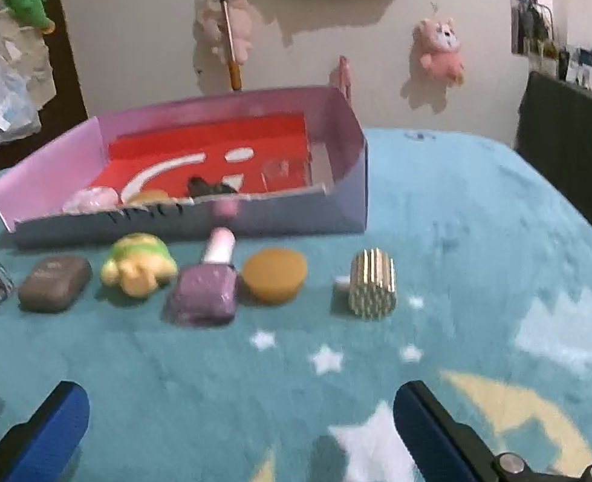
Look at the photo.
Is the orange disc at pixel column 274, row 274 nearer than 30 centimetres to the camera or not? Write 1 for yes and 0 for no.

1

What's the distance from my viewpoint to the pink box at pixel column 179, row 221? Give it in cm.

25.2 centimetres.

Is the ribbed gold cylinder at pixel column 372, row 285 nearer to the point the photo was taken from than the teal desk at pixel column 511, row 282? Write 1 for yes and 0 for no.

1

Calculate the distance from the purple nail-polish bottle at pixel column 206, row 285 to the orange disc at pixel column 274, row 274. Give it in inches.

1.5 inches.

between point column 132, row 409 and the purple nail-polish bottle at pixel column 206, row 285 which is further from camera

The purple nail-polish bottle at pixel column 206, row 285.

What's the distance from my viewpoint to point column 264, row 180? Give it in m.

0.348 metres.

